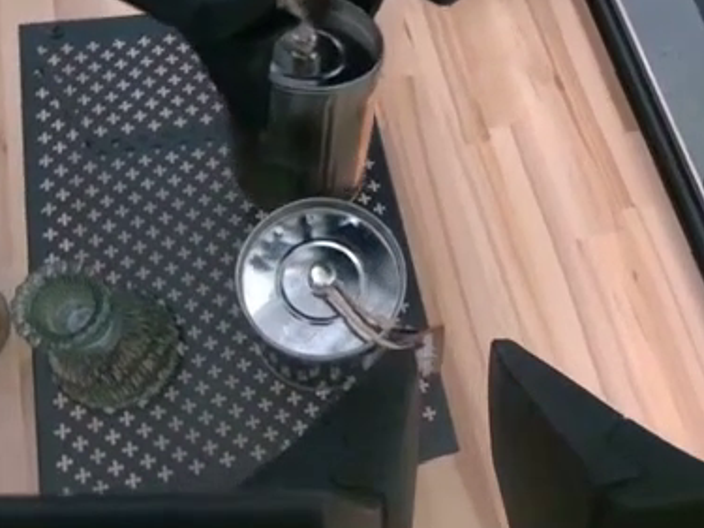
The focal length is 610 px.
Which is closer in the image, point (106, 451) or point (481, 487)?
point (106, 451)

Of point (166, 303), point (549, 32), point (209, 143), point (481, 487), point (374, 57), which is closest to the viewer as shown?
point (374, 57)

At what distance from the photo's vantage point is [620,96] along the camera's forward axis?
595 millimetres

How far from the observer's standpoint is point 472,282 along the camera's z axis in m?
0.52

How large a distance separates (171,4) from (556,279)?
0.41m

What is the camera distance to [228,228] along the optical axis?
0.37 m

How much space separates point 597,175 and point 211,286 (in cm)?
38.7

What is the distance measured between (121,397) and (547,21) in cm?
54.9

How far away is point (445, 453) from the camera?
13.19 inches

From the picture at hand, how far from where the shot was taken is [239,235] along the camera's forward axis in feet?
1.22

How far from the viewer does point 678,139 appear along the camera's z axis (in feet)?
1.84

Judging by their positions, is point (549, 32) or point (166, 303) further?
point (549, 32)

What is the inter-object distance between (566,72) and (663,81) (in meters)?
1.38

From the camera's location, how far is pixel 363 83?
0.924ft

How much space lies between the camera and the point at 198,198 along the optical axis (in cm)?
37.7

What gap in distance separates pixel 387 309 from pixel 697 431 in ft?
1.18

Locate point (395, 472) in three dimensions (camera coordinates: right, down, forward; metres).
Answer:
(0.005, 0.025, 0.072)

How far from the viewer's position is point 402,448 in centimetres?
7.8

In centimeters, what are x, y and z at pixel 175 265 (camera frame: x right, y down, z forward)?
(-10.2, 0.1, 36.2)

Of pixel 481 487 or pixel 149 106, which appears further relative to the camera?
pixel 481 487

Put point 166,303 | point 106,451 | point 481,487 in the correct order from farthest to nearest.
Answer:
1. point 481,487
2. point 166,303
3. point 106,451

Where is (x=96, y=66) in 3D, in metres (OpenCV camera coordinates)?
(-0.164, -0.127, 0.403)

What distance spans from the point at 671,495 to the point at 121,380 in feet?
0.94
